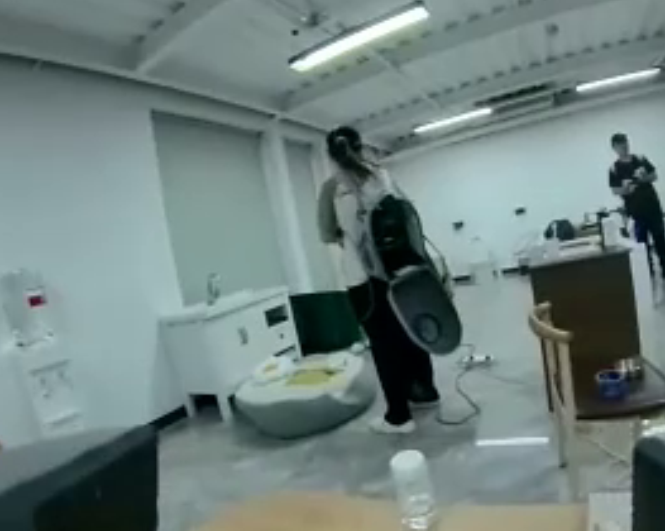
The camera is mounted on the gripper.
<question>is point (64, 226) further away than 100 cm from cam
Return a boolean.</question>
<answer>true</answer>
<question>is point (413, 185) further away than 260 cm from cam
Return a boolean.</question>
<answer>true</answer>
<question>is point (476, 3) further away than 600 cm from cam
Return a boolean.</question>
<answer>false</answer>
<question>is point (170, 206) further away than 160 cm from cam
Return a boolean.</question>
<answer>true</answer>
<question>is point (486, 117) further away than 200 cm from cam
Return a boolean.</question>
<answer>true</answer>
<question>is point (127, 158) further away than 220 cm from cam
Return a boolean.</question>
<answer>true</answer>
